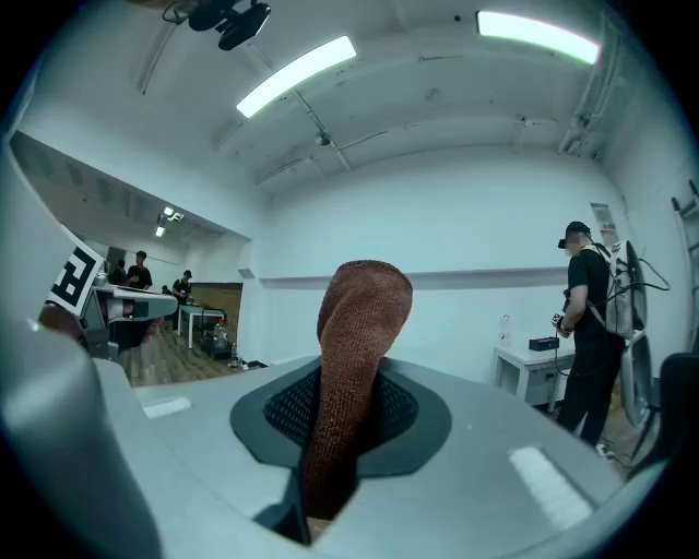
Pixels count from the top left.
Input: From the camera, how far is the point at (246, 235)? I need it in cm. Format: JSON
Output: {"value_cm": 230.3}
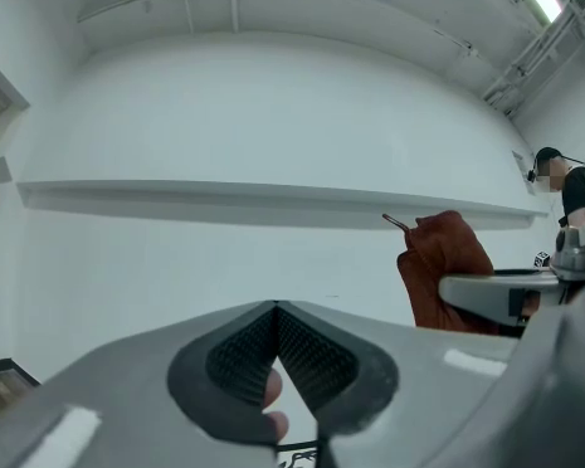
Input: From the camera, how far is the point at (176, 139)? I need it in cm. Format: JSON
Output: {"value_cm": 74.1}
